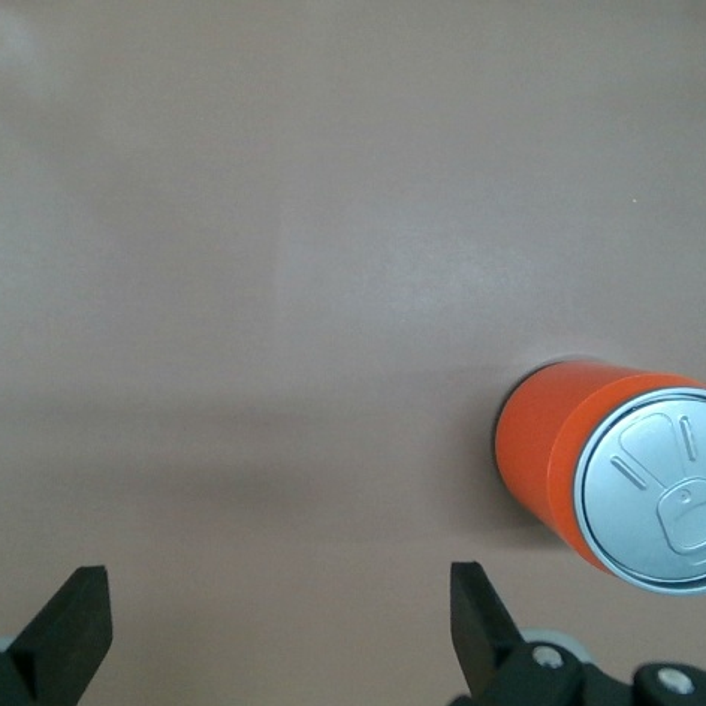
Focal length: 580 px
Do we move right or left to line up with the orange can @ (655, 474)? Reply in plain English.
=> Compared with the jaws, the orange can @ (655, 474) is off to the right.
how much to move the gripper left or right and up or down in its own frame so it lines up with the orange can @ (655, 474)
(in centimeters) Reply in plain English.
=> The alignment correction needed for the orange can @ (655, 474) in the gripper's frame is 27.3 cm to the right and 6.0 cm down.
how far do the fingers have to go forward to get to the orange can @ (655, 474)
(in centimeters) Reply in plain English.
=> Depth-wise, along the approach, the orange can @ (655, 474) lies in front of the fingers by 27.2 cm.
